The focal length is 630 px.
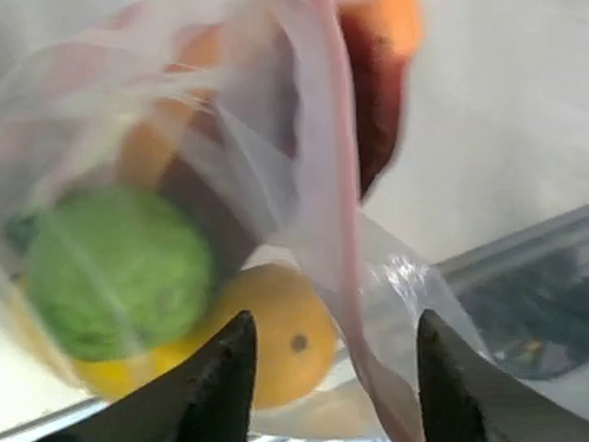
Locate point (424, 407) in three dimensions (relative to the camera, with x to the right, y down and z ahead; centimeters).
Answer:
(2.9, 4.2, 13.8)

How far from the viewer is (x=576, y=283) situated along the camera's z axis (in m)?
0.695

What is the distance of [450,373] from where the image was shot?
0.108 meters

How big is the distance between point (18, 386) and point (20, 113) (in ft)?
0.488

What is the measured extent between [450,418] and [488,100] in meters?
0.505

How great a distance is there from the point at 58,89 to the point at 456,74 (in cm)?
33.1

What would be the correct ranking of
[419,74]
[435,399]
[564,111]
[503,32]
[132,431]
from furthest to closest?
[564,111], [503,32], [419,74], [435,399], [132,431]

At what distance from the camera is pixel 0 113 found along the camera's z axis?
0.335 metres

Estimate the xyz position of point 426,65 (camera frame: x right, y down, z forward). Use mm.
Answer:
(109, -128, 514)

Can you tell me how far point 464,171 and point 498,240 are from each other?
0.295ft

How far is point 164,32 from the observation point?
0.371m

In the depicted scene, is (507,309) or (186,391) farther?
(507,309)

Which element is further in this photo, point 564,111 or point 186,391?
point 564,111

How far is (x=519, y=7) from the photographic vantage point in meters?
0.578

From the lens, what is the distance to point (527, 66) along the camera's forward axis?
1.950 feet

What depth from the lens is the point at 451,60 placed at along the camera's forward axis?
0.531 meters

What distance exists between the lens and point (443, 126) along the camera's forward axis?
1.757ft

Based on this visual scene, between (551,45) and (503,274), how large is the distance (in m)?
0.233

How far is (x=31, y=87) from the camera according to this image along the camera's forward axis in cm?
34.2

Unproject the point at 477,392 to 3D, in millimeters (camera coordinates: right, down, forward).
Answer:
(29, 27, 95)

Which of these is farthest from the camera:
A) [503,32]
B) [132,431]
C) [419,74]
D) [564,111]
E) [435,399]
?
[564,111]

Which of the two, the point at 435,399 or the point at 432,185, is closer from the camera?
the point at 435,399

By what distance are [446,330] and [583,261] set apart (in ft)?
2.119
